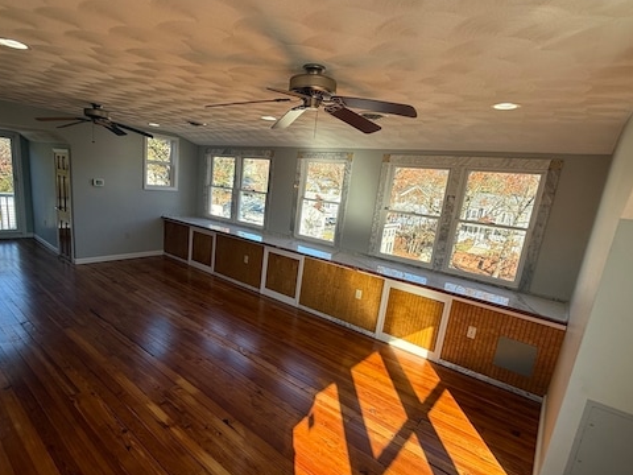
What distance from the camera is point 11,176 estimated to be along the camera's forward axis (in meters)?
7.17

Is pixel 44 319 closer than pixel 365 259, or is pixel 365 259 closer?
pixel 44 319

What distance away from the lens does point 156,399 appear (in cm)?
259

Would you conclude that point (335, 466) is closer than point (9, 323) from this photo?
Yes

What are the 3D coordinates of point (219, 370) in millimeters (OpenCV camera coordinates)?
(-911, 1245, 3119)

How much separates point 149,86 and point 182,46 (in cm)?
130

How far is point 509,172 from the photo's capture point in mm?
3937

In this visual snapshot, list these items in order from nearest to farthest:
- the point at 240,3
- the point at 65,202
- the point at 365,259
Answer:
the point at 240,3
the point at 365,259
the point at 65,202

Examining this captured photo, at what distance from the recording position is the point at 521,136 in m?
3.40

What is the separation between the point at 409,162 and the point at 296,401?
3181mm

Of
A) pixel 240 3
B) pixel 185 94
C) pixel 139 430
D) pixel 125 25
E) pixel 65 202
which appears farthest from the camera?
pixel 65 202

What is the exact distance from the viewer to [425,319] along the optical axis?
3.84 metres

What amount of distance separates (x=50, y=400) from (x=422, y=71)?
11.2ft

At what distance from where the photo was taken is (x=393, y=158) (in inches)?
184

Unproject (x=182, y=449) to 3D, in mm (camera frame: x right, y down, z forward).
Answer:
(-880, 1391, 2140)

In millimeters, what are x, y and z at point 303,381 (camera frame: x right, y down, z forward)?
(-124, 1338, 3113)

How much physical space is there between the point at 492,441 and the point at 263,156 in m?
5.07

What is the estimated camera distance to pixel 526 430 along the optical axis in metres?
2.84

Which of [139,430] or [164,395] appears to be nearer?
[139,430]

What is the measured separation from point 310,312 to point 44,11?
156 inches

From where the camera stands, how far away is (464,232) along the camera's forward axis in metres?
4.22

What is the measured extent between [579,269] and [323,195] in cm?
325

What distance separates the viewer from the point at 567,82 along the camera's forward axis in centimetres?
209
